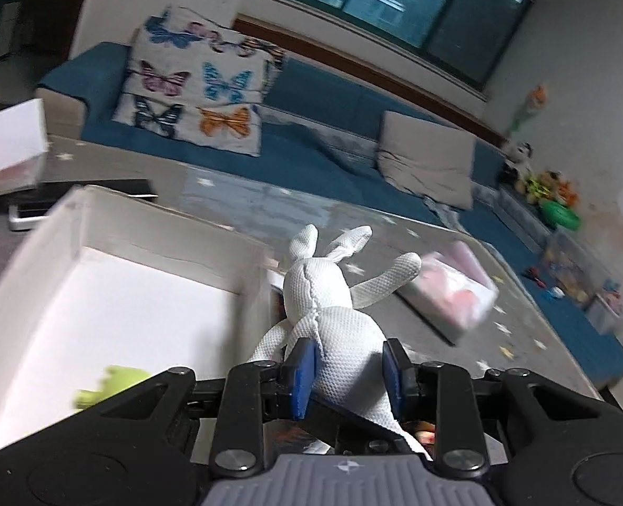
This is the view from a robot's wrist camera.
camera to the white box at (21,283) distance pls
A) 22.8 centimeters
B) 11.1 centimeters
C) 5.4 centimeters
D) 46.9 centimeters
A)
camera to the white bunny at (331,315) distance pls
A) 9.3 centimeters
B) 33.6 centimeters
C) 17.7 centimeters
C)
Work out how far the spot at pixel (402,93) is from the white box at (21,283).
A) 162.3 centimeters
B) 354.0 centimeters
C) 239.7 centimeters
C)
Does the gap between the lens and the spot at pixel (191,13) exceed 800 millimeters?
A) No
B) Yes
B)
